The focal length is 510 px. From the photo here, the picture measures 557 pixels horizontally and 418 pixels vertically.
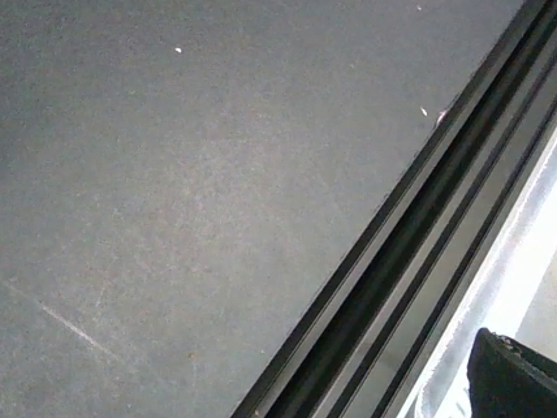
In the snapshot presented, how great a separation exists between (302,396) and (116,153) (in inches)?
6.21

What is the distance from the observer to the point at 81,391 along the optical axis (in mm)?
187

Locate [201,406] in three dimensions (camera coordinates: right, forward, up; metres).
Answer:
(-0.034, 0.222, -0.085)

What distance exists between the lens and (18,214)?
17.0 centimetres

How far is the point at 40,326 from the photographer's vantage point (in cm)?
17.7

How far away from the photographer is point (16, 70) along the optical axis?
16.7 cm

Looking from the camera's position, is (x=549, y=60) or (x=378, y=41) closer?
(x=378, y=41)

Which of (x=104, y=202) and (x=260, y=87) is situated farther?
(x=260, y=87)

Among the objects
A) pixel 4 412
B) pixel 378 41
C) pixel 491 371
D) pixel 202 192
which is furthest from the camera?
pixel 378 41

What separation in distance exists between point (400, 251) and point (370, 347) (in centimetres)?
6.0

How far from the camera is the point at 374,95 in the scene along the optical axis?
288 millimetres

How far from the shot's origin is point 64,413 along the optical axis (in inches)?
7.23

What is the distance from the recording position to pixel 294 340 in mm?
259

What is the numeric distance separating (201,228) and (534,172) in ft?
0.961

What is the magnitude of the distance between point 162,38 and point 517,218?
0.296 meters

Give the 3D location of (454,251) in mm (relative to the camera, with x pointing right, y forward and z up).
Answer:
(112, 341, -27)

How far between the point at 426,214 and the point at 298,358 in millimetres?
127

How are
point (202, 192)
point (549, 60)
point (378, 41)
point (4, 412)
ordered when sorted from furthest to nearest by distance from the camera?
1. point (549, 60)
2. point (378, 41)
3. point (202, 192)
4. point (4, 412)

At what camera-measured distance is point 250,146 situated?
234 millimetres

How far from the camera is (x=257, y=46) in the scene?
0.767 feet

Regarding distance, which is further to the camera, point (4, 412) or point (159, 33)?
point (159, 33)

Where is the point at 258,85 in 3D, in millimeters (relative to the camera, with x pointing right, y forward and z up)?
(-10, 235, 57)

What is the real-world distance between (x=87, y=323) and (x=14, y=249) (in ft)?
0.129
